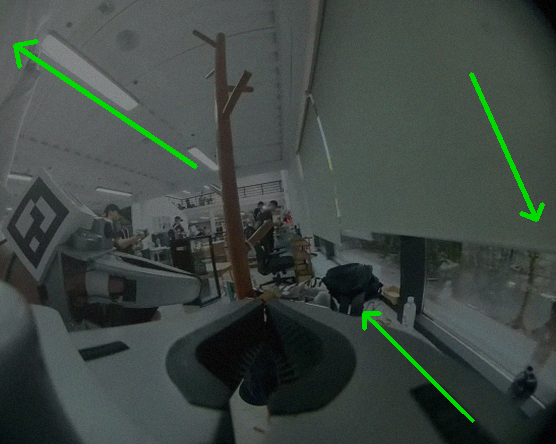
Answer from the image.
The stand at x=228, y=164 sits 28 cm from the camera.
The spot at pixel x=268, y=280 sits 277 cm from the camera.
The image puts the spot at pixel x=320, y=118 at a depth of 153 cm.
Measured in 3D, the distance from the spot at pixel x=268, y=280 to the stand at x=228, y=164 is 278 cm.
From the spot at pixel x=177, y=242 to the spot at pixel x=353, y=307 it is 242 cm.
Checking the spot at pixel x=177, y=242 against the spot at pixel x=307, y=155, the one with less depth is the spot at pixel x=177, y=242.
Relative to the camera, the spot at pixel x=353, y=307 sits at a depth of 89 cm.
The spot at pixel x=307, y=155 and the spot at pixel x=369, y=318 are 256 cm apart.
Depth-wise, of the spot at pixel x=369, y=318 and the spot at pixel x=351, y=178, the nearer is the spot at pixel x=369, y=318.
